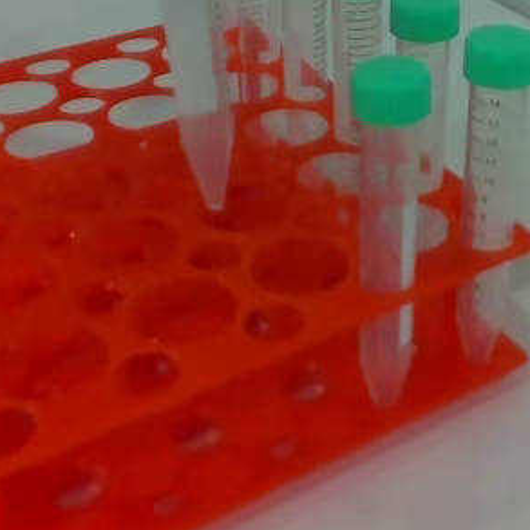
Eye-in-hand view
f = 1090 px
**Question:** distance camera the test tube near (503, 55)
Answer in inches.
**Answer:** 11.8 inches

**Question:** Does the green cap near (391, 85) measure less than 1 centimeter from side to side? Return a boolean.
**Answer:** false

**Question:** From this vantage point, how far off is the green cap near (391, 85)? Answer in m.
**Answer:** 0.280 meters

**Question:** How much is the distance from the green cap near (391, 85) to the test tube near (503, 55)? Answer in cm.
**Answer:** 3.7 centimeters

